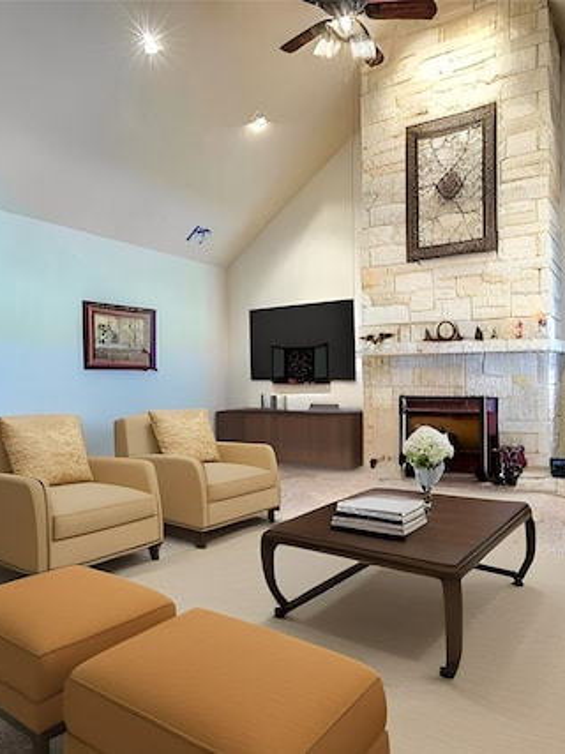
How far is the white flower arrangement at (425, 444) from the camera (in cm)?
256.6
